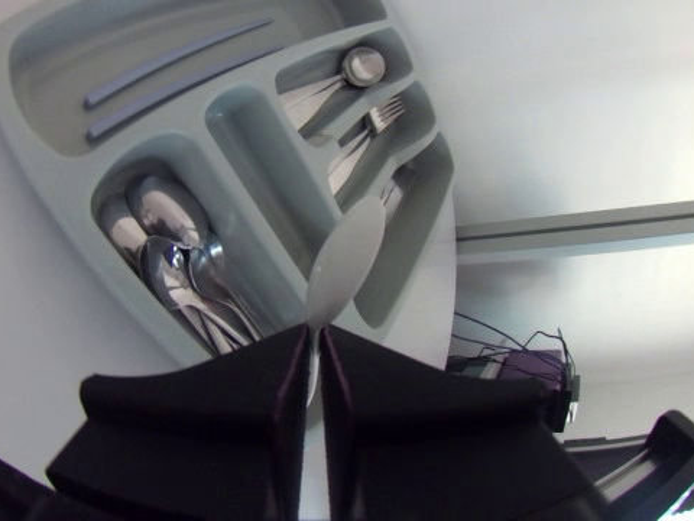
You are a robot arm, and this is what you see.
closer to viewer pixel 380,280 vs pixel 589,316 = pixel 380,280
measured depth of pixel 110,238 = 4.9 in
closer one (pixel 584,197, pixel 81,164) = pixel 81,164
further back: pixel 437,44 or pixel 201,61 = pixel 437,44
